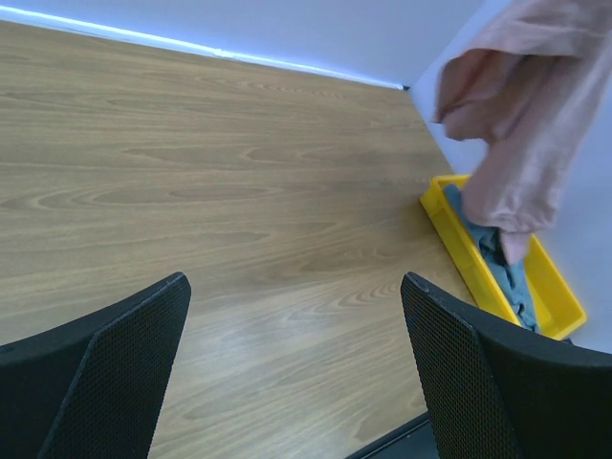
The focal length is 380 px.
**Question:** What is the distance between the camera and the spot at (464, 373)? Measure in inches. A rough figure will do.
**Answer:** 4 in

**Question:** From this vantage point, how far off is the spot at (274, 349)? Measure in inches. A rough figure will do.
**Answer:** 19 in

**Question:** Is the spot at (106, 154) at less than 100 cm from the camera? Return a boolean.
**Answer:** true

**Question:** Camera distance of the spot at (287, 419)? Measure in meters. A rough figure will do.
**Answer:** 0.45 m

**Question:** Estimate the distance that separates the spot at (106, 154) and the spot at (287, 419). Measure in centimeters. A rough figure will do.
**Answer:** 42 cm

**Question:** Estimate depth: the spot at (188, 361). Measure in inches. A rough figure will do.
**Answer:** 17 in

